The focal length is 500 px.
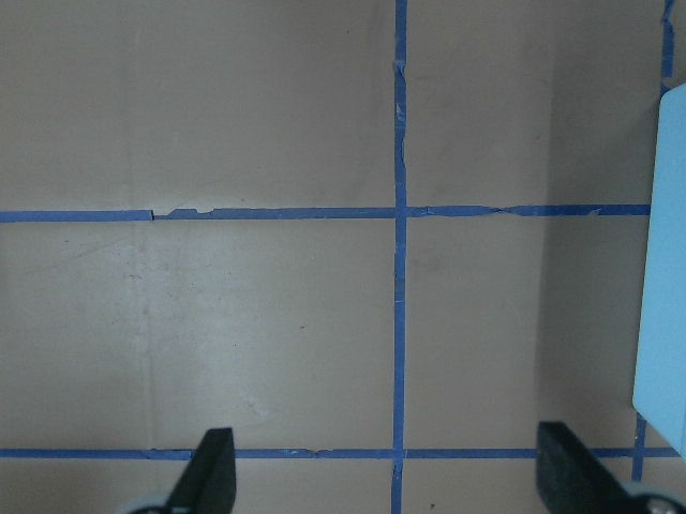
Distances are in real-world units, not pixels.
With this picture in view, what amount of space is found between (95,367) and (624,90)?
0.558 metres

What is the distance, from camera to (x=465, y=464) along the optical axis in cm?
49.6

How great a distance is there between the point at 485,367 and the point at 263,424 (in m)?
0.225

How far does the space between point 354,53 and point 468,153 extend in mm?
136

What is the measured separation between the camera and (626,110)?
17.54 inches

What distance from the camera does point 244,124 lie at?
0.453 metres

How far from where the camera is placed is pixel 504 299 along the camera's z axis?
47.2 centimetres

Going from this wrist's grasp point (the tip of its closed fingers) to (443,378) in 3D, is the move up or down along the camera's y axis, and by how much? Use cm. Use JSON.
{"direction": "down", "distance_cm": 6.0}

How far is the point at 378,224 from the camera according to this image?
46.4 centimetres

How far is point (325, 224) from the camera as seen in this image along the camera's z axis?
0.465m

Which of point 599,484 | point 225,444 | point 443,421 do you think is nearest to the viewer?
point 599,484

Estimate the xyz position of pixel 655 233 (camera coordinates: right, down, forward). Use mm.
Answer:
(282, -21, 451)

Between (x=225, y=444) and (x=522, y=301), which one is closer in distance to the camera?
(x=225, y=444)

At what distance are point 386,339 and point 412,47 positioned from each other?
0.882ft

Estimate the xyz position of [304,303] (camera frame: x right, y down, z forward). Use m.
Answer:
(-0.038, 0.044, 0.476)

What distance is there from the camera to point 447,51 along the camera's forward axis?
441 millimetres

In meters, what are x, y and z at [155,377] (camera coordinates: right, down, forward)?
(-0.186, 0.118, 0.489)

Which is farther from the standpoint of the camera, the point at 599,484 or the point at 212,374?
the point at 212,374

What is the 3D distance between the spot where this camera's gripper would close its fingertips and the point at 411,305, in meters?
0.319

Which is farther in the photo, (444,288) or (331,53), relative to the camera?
(444,288)

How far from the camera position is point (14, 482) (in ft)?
1.667

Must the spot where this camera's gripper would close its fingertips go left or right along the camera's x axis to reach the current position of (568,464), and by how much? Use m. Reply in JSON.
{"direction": "right", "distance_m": 0.044}

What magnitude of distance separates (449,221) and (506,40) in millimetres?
166

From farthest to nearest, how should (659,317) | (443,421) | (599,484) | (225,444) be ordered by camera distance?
(443,421), (659,317), (225,444), (599,484)

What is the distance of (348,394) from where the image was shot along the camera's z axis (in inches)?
19.22

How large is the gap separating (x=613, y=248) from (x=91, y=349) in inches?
19.97

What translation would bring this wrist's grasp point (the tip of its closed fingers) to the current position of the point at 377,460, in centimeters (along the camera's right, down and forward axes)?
(2.1, 14.6, 33.8)
